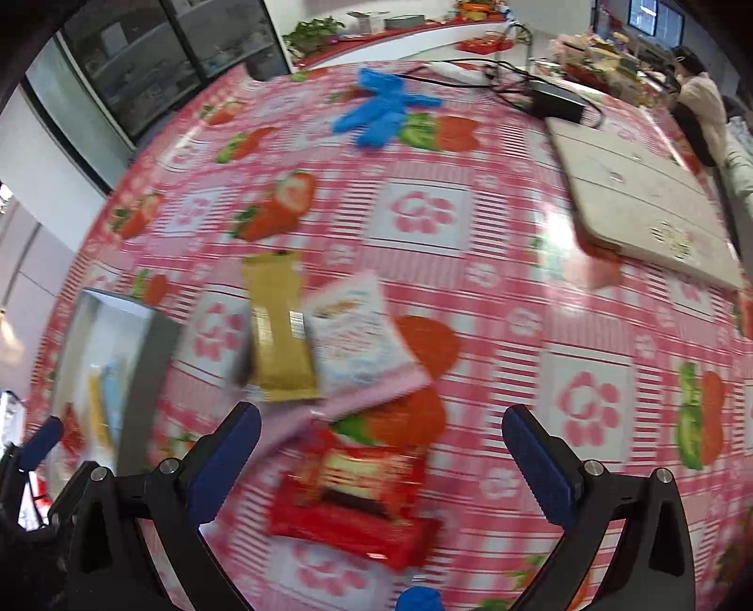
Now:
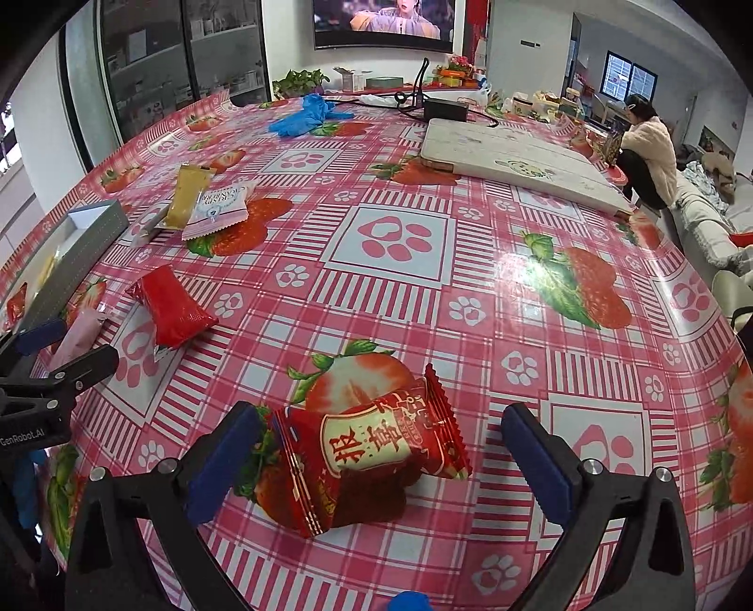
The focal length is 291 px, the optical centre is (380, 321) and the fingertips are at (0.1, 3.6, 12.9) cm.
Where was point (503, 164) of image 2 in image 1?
[657, 236]
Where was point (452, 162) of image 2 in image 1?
[620, 242]
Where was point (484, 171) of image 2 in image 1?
[644, 255]
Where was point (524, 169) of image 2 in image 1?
[673, 242]
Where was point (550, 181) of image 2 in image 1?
[695, 262]
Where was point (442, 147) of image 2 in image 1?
[600, 201]
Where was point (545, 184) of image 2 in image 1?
[690, 269]
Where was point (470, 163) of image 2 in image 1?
[636, 243]
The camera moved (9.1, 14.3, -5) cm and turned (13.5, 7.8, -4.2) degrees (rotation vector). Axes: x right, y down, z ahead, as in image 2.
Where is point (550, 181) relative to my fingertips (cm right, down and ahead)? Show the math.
Match in image 1: (695, 262)
Lens distortion: too large to triangulate
Depth by eye ≈ 22.9 cm
Right of the camera ≈ 17.0 cm
Down from the camera ≈ -14.0 cm
From the fingertips = (right, down, depth) - fingertips = (17.0, -14.0, 22.9) - (0.1, 3.6, 12.9) = (16.9, -17.6, 10.0) cm
If I closed now, would that point be between the fingertips? no
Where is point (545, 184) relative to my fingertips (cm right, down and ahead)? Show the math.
Match in image 1: (690, 269)
Lens distortion: too large to triangulate
Depth by eye ≈ 22.7 cm
Right of the camera ≈ 16.1 cm
Down from the camera ≈ -13.3 cm
From the fingertips = (right, down, depth) - fingertips = (16.1, -13.3, 22.7) - (0.1, 3.6, 12.9) = (16.0, -16.9, 9.8) cm
If I closed now, would that point be between the fingertips? no
